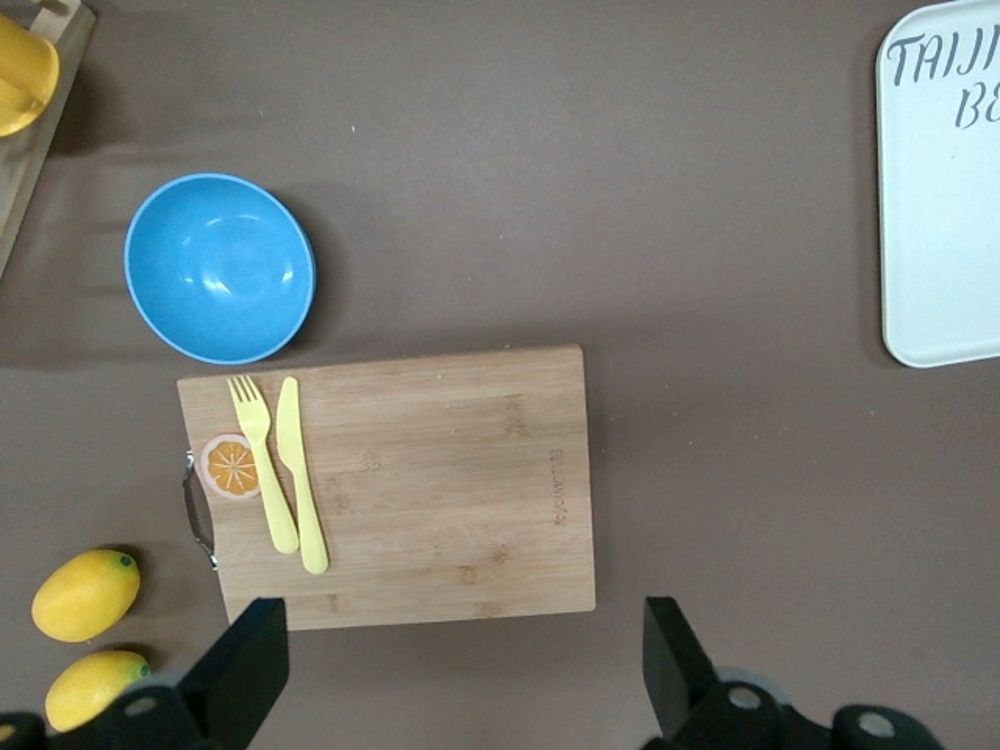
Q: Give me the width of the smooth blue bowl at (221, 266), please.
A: roughly 13.5 cm
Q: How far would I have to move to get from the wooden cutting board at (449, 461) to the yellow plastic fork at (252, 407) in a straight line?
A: roughly 16.4 cm
